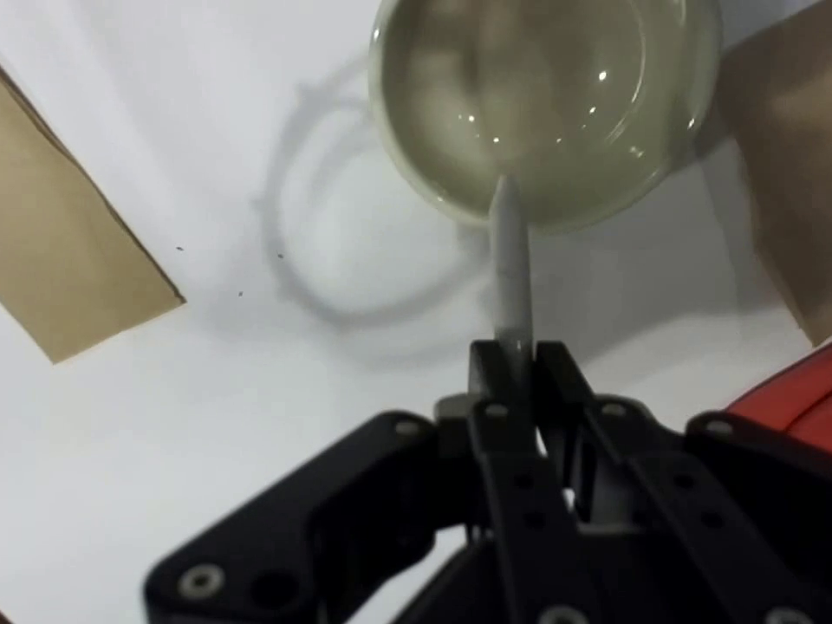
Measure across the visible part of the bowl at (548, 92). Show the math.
True size ≈ 13.6 cm
Opposite edges: (373, 115), (705, 115)
Apparent size = 705 - 373 = 332 px
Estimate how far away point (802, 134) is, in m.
0.314
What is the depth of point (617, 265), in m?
0.357
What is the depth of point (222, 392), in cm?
41.7
